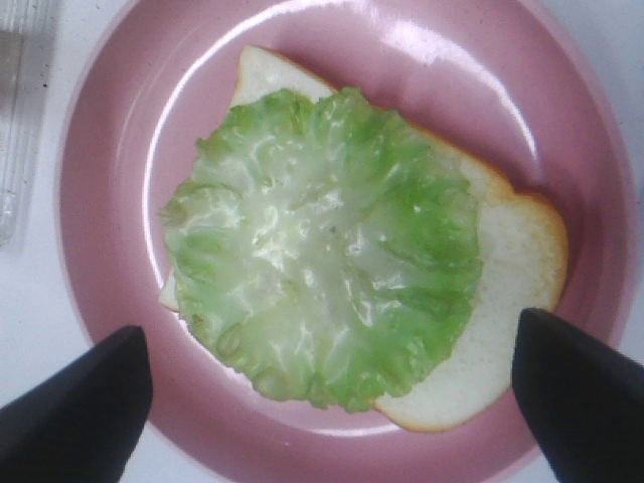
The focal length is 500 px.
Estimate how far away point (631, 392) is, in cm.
8.1
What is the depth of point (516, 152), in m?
0.17
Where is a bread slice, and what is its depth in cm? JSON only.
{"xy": [521, 230], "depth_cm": 15.8}
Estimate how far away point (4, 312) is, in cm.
26.8
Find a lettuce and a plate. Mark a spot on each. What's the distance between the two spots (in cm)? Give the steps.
Lettuce: pixel (323, 247), depth ≈ 17.2 cm
Plate: pixel (481, 72), depth ≈ 17.0 cm
Difference in the image plane ≈ 7.9 cm
Depth difference = 17.2 − 17.0 = 0.2 cm
Total distance = √(difference in the image plane² + depth difference²) = √(7.9² + 0.2²) = 7.9 cm
